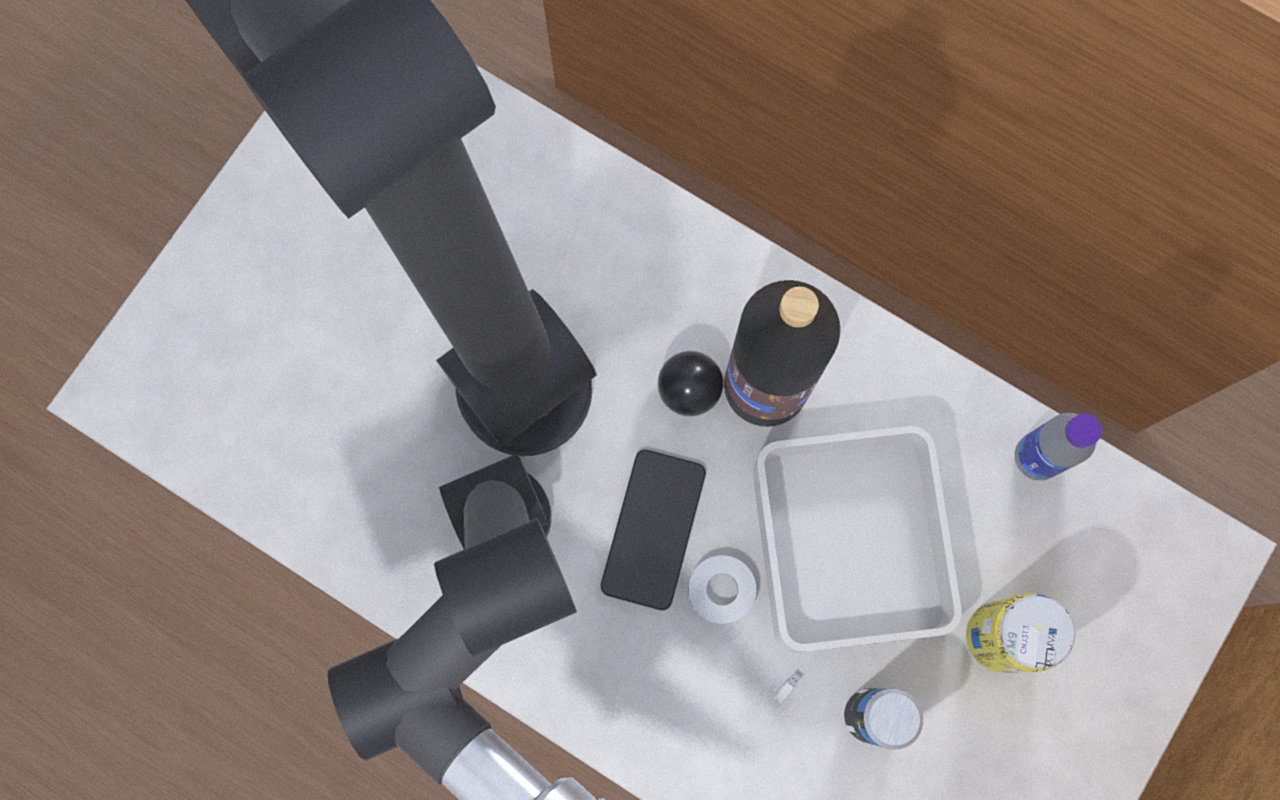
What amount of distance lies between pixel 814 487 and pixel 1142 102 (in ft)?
1.753

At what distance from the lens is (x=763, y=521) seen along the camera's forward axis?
4.455 ft

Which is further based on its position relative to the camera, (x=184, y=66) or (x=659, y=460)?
(x=184, y=66)

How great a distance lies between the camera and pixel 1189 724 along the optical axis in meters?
1.637

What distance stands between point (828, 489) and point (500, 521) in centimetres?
43.6

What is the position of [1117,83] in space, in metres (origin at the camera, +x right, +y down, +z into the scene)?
(0.499, -0.331, 1.451)

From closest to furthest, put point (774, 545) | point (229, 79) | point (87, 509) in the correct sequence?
point (774, 545) → point (87, 509) → point (229, 79)

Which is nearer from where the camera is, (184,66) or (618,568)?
(618,568)

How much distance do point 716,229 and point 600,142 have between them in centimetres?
15.7

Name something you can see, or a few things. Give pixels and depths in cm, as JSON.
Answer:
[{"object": "ball", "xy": [690, 383], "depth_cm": 136.5}]

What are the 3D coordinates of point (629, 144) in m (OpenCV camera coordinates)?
(-0.018, -0.446, 2.420)

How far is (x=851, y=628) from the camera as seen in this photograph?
1.379 m

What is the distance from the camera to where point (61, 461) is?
7.579 feet

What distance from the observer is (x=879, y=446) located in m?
1.416

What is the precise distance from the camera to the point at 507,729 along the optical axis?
2222 mm

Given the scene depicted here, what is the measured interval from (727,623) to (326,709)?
1.072 m

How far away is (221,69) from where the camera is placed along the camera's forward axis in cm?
244.9

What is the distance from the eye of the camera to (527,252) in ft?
4.792
